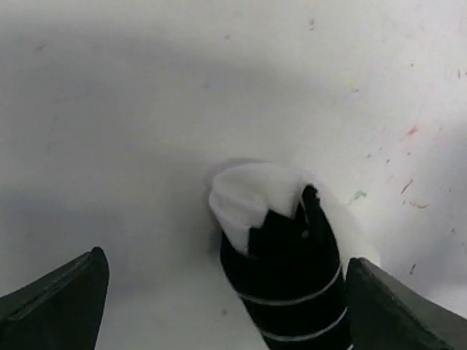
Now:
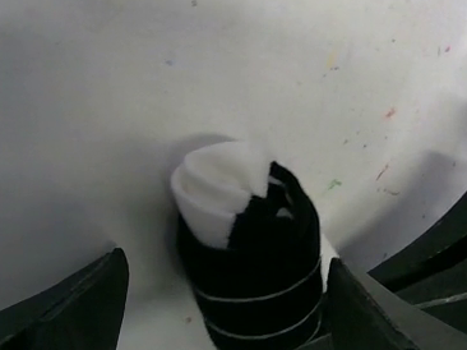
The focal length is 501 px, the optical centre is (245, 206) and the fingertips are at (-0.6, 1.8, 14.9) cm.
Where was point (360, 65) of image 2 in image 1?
[380, 88]
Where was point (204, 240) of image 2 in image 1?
[236, 248]
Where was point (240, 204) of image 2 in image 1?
[258, 218]
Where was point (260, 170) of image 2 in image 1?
[282, 187]
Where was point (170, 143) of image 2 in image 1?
[208, 159]
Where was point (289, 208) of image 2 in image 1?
[305, 225]
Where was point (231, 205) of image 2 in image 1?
[249, 218]
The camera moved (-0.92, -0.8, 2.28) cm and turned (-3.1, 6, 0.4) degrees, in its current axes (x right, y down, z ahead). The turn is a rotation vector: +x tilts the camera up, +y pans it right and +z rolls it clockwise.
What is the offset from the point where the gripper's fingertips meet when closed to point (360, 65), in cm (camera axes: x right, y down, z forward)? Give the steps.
In image 1: (380, 88)
Lens distortion: small
With the camera's turn undone = (380, 88) rotated by (3.1, -6, -0.4) degrees = (326, 61)
Disparity in x = 326 − 360 = -34 px
Pixels from centre = 326 − 245 = 81 px
Depth = (focal length × move right − pixels from centre × move ahead) / disparity = (501 × (-0.92) − 81 × 2.28) / (-34) = (-460.92 − 184.68) / (-34) = -645.6 / (-34) = 19.0 cm
Right of the camera = (x − centre x) × depth / focal length = (360 − 245) × 19.0 / 501 = 4.4 cm
Down from the camera = (y − centre y) × depth / focal length = (65 − 206) × 19.0 / 501 = -5.3 cm
Offset = (right, down, depth) − fingertips = (4.4, -5.3, 19.0) − (-0.6, 1.8, 14.9) = (5.0, -7.1, 4.1) cm
Between the fingers? no
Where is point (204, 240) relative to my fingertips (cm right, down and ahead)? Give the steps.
In image 1: (236, 248)
Lens distortion: small
With the camera's turn undone = (236, 248) rotated by (3.1, -6, -0.4) degrees = (184, 221)
Disparity in x = 184 − 204 = -20 px
Pixels from centre = 184 − 245 = -61 px
Depth = (focal length × move right − pixels from centre × move ahead) / disparity = (501 × (-0.92) − (-61) × 2.28) / (-20) = (-460.92 − (-139.08)) / (-20) = -321.84 / (-20) = 16.1 cm
Right of the camera = (x − centre x) × depth / focal length = (204 − 245) × 16.1 / 501 = -1.3 cm
Down from the camera = (y − centre y) × depth / focal length = (240 − 206) × 16.1 / 501 = 1.1 cm
Offset = (right, down, depth) − fingertips = (-1.3, 1.1, 16.1) − (-0.6, 1.8, 14.9) = (-0.7, -0.7, 1.2) cm
Between the fingers? maybe
